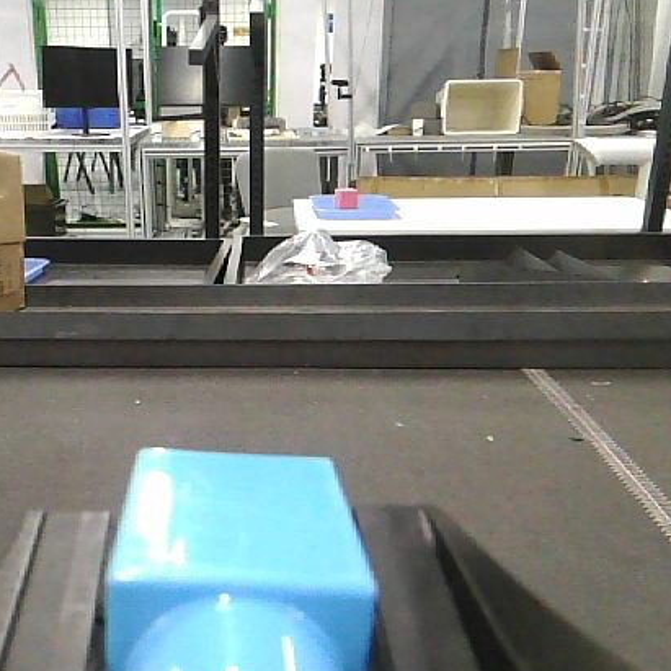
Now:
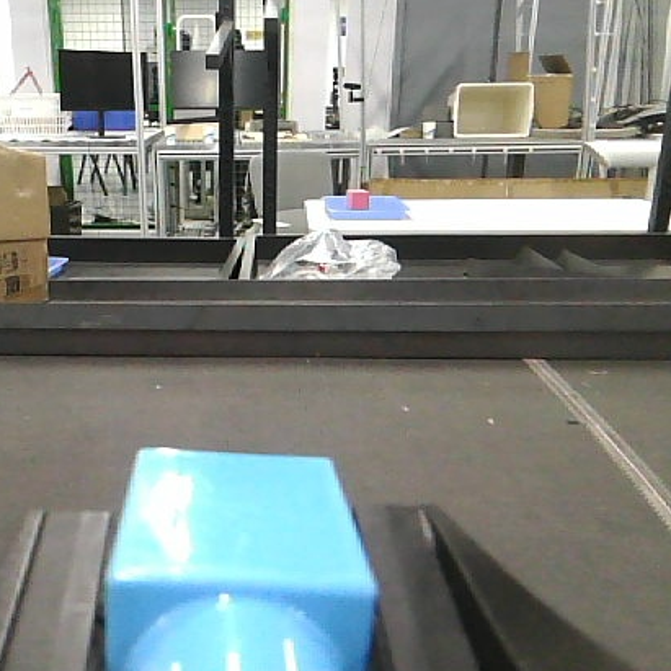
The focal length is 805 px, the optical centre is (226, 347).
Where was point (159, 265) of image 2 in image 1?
[142, 267]
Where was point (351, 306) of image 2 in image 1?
[341, 314]
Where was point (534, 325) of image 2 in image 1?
[533, 333]
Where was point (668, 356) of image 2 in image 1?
out of view
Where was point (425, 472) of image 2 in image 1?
[421, 496]
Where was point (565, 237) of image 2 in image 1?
[557, 237]
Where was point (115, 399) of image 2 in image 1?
[91, 414]
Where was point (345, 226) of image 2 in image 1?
[333, 226]
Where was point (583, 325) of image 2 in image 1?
[584, 333]
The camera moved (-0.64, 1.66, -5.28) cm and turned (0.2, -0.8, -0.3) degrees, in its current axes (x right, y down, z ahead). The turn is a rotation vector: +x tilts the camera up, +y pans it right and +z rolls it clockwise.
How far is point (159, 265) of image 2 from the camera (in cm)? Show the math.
In image 1: (142, 267)
Lens distortion: small
With the camera's turn undone = (142, 267) rotated by (-0.2, 0.8, 0.3) degrees = (154, 270)
Shift in x = 154 - 159 = -5 px, too small to triangulate
Estimated depth ~ 190.7 cm
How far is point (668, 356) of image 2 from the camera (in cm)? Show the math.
In image 1: out of view, so can't triangulate
Estimated depth ~ 104.3 cm
